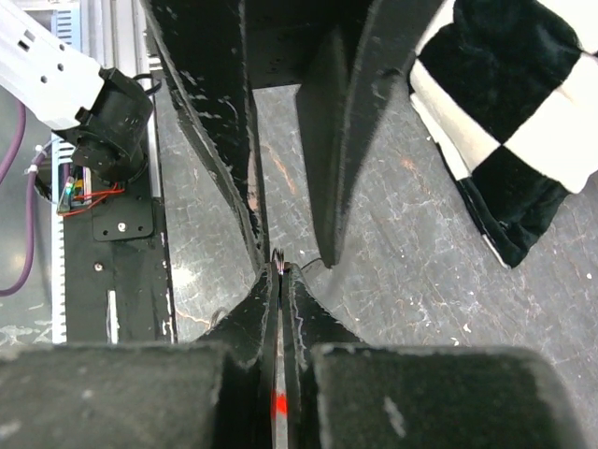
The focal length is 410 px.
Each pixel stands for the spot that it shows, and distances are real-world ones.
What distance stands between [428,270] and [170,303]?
32.3cm

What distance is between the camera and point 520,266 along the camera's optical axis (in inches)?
21.58

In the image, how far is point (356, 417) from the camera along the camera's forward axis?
1.17 inches

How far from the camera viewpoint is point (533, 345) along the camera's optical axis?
516mm

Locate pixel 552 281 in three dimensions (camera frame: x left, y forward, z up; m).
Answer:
(-0.340, 0.549, -0.076)

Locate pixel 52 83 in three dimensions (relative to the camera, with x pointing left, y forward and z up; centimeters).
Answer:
(20.8, 33.3, 11.9)

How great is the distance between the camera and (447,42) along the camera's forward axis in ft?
1.619

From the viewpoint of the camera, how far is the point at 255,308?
9.8 centimetres

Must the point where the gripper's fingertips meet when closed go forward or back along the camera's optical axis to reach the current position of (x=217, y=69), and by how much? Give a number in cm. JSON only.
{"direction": "back", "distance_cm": 5.1}

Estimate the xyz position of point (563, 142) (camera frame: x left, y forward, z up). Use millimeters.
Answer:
(-305, 473, 94)

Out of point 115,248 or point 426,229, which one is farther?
point 426,229

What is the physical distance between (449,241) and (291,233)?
0.213 metres

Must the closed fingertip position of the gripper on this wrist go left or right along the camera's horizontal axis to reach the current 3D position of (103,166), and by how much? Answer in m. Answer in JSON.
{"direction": "left", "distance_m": 0.193}

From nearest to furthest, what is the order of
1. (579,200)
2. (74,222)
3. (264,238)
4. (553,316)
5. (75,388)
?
(75,388) → (264,238) → (74,222) → (553,316) → (579,200)

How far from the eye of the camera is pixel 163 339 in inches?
17.80

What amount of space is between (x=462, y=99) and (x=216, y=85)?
1.560 feet

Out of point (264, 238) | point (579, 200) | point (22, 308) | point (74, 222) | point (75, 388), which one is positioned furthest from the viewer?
point (579, 200)

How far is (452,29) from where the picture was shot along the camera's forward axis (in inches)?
19.11

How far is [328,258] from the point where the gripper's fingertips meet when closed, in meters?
0.025

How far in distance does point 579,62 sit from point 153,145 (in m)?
0.494

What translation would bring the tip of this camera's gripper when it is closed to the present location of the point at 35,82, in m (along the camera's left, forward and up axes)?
(0.213, 0.178, 0.135)

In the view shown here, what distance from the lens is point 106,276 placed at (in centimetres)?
45.5

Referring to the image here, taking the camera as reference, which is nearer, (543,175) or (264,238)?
(264,238)

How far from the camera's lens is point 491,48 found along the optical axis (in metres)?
0.469

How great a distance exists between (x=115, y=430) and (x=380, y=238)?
0.513 m

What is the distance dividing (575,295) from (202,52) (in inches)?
24.22
